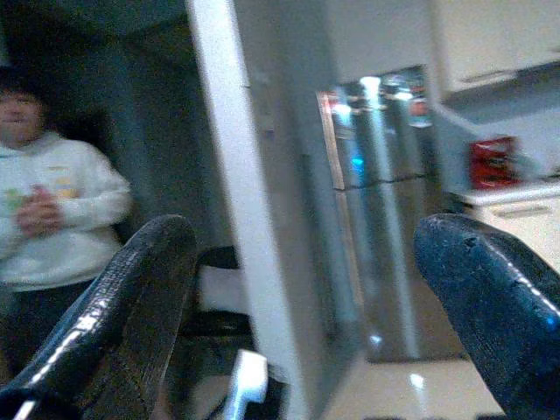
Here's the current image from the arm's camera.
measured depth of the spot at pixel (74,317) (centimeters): 6
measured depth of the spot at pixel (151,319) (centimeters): 7
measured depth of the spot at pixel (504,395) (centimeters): 7
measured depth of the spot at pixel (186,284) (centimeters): 9
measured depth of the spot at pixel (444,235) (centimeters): 9
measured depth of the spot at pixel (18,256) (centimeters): 102
